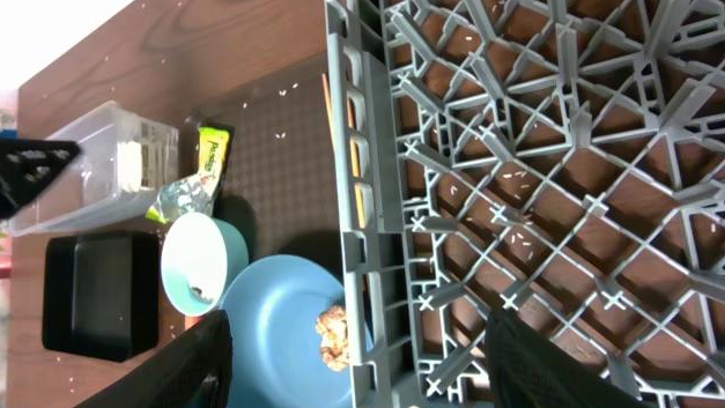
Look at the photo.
### Could you figure out which of the point at x=591, y=24 and the point at x=190, y=256 is farther away? Use a full sentence.
Of the point at x=591, y=24 and the point at x=190, y=256, the more remote from the camera is the point at x=190, y=256.

### How big is the depth gap between the point at x=356, y=157 and the point at x=578, y=370? Use a full sentence.
The difference in camera distance, the point at x=356, y=157 minus the point at x=578, y=370, is 247mm.

### The point at x=195, y=163 closer than 820mm to the lens? Reply YES or NO.
YES

### The point at x=445, y=128 and the point at x=104, y=113: which one is nearer to the camera? Use a full sentence.
Comparing how far the point at x=445, y=128 and the point at x=104, y=113 are from the camera, the nearer is the point at x=445, y=128.

